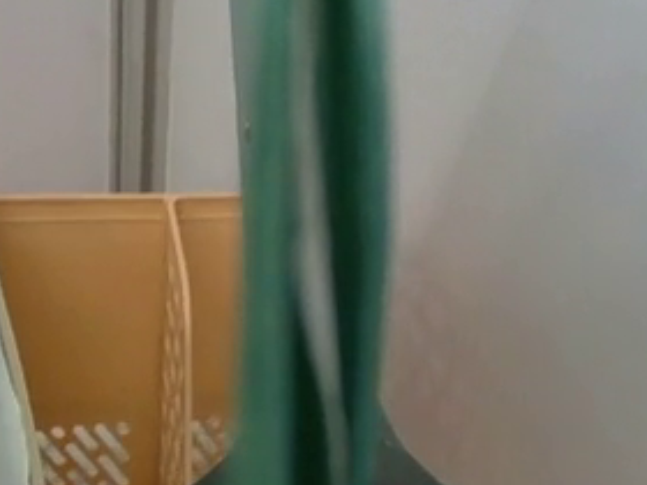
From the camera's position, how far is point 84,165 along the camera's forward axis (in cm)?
68.6

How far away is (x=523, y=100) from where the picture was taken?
0.412m

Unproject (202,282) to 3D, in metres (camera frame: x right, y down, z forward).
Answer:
(-0.058, 0.020, 0.476)

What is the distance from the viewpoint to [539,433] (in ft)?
1.485

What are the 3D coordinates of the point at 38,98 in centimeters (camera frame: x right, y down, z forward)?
(-18.2, -9.2, 64.0)

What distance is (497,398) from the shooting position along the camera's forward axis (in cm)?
46.9

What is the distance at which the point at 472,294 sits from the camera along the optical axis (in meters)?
0.468

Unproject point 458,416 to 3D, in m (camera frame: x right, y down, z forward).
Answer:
(0.067, 0.087, 0.496)

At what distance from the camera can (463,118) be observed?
444 mm

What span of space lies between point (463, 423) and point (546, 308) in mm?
94

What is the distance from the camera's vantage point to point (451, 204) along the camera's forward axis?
1.518 feet

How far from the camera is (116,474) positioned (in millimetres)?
542

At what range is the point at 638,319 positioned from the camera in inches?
15.38
